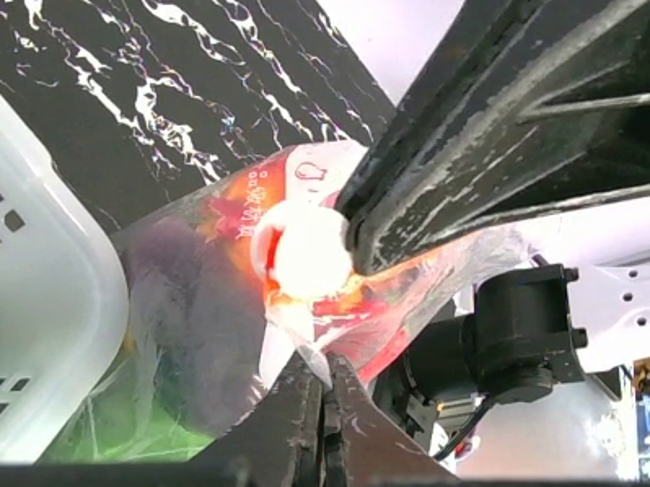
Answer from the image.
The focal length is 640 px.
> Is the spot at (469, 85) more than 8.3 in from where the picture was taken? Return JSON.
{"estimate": false}
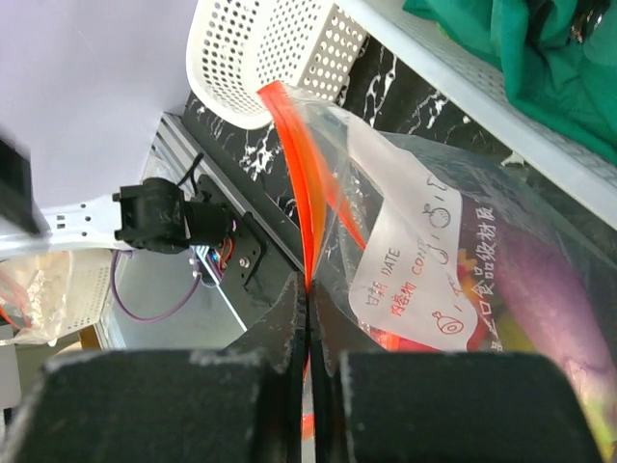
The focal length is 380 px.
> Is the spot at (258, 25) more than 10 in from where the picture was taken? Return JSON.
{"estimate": true}
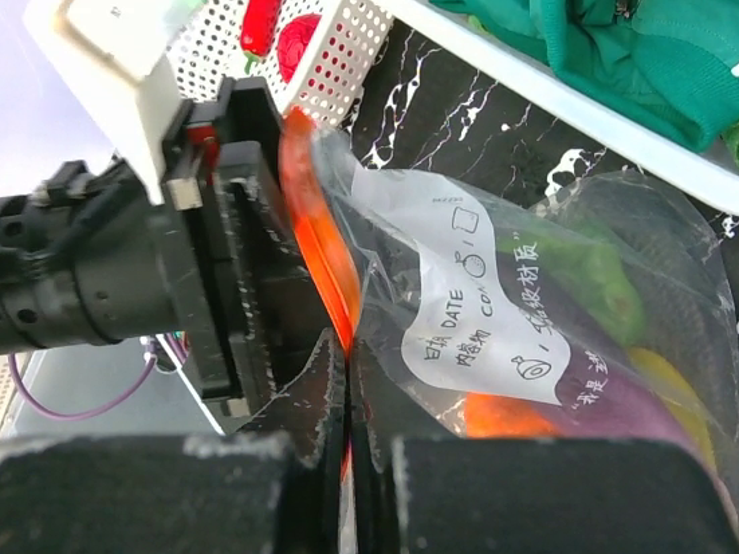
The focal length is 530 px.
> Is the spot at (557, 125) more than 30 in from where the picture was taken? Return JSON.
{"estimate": false}
